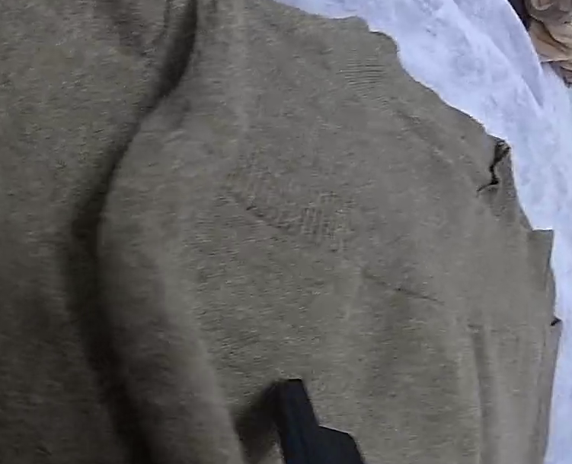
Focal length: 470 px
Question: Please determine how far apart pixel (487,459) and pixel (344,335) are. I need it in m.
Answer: 0.138

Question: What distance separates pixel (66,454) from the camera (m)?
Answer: 0.075

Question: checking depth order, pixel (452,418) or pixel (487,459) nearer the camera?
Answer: pixel (452,418)

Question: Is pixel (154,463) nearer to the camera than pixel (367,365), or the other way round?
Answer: pixel (154,463)

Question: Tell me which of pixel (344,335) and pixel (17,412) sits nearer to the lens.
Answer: pixel (17,412)

